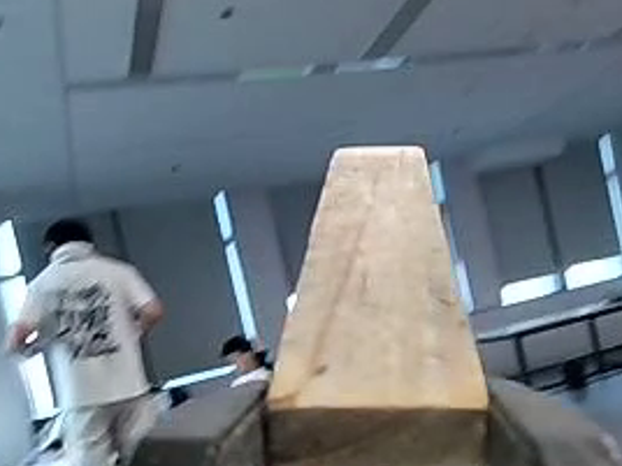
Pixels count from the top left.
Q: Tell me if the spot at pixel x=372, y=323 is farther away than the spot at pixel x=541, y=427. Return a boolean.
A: True
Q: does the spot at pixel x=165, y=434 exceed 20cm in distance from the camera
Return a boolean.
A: False
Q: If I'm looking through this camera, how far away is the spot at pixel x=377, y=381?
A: 9.4cm.
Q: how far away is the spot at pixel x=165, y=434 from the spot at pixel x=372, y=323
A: 4.1cm.
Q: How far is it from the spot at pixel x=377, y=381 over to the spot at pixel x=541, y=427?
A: 2.5cm.
